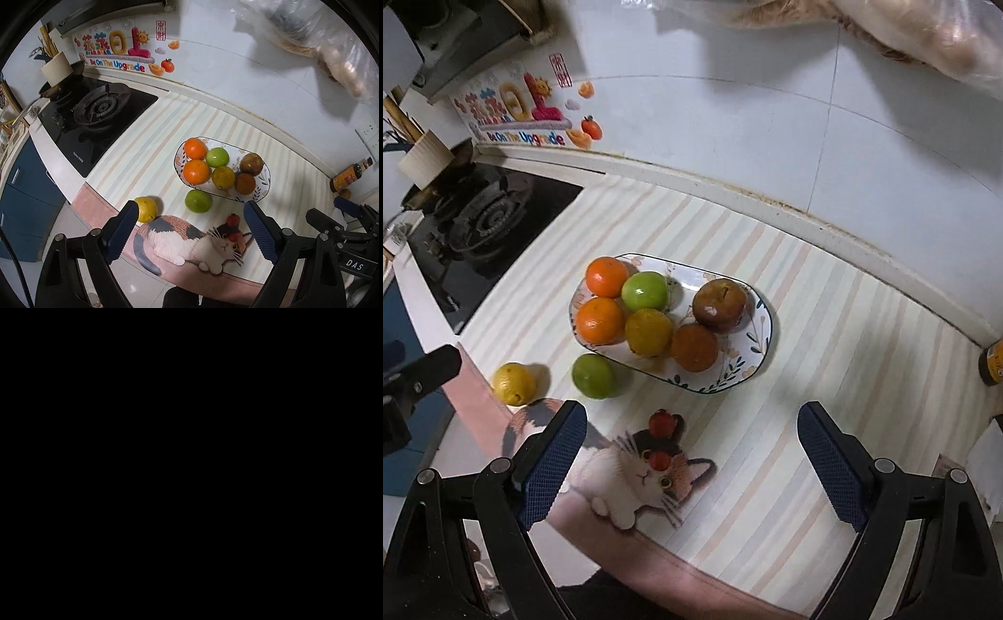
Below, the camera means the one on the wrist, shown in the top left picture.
Work out whether the green apple at (217, 157) or the black gas hob at (95, 114) is the more distant one.
=> the black gas hob
Which is at a greater distance from the camera, the green fruit at (198, 200) or the patterned oval plate at (264, 187)?
=> the patterned oval plate
What's the minimum gripper opening that fits around the green fruit at (198, 200)?
=> approximately 2.5 inches
